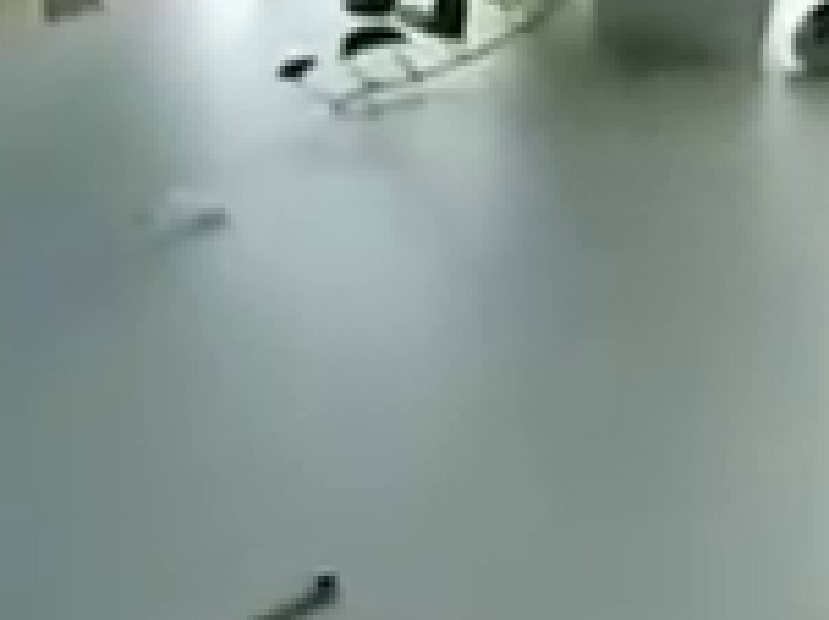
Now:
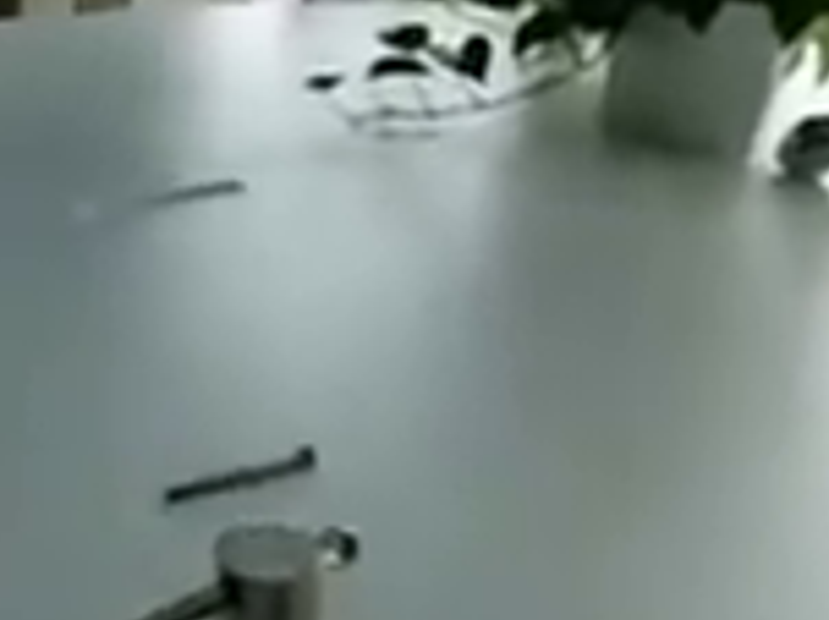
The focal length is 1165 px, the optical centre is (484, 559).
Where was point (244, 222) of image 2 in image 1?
[235, 261]
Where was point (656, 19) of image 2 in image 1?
out of view
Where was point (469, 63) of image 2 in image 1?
[444, 21]
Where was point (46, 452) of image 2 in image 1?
[57, 613]
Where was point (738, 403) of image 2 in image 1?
[804, 381]
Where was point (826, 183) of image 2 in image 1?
out of view
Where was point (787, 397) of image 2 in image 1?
out of view
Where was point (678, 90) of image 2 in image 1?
out of view
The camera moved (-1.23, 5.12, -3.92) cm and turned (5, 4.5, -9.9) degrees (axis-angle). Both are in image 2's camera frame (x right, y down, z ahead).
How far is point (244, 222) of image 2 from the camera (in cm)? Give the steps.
Match in image 1: (235, 261)
Lens distortion: too large to triangulate
Depth by eye ≈ 54.0 cm
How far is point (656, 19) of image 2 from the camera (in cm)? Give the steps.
Match in image 1: out of view, so can't triangulate
Depth by eye ≈ 80.4 cm
